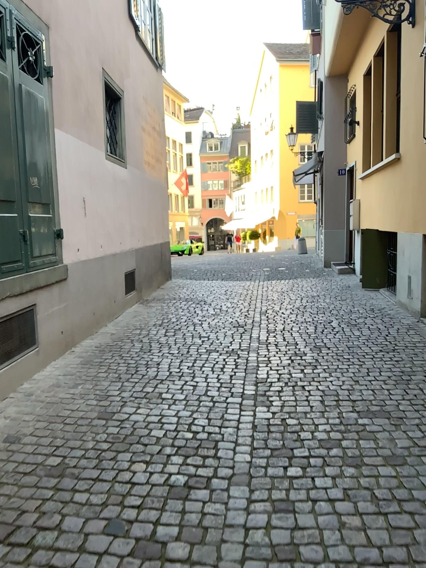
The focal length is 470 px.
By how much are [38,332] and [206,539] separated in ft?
8.50

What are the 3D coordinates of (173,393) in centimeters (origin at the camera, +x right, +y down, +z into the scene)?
(-30, 88, 361)

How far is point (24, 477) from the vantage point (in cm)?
241

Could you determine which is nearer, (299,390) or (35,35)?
(299,390)

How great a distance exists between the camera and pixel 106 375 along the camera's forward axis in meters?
4.02

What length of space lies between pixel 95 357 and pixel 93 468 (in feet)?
6.89

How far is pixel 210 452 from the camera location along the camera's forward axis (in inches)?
105

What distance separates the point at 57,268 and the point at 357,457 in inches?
122

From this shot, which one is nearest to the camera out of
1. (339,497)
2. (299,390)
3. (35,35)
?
(339,497)

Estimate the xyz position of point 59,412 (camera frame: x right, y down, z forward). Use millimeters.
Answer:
(-1034, 917, 3219)

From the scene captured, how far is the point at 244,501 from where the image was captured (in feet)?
7.18

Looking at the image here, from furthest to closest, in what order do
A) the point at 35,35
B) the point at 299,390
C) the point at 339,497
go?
the point at 35,35 > the point at 299,390 > the point at 339,497

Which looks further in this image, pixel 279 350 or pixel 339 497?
pixel 279 350

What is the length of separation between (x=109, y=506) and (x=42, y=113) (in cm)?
343

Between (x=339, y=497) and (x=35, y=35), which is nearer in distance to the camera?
(x=339, y=497)

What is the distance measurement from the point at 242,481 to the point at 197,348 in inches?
99.4

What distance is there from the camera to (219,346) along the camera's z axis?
4914mm

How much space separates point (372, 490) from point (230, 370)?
2018 mm

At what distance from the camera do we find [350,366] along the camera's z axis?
407 centimetres

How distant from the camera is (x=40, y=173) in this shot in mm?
4109

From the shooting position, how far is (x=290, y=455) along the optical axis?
260 centimetres

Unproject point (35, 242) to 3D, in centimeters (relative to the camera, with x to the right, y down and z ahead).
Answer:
(-148, -30, 397)

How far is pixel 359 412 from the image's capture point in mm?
3102
